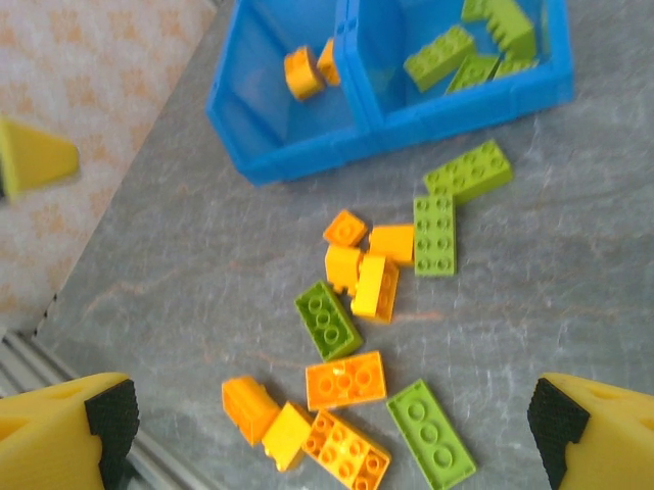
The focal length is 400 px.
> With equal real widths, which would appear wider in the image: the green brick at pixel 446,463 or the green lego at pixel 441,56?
The green brick
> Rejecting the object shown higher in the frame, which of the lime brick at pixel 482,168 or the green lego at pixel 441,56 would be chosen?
The lime brick
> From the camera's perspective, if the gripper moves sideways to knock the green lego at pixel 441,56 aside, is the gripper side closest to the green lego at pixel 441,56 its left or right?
Right
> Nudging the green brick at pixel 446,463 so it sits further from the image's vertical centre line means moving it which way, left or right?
Right
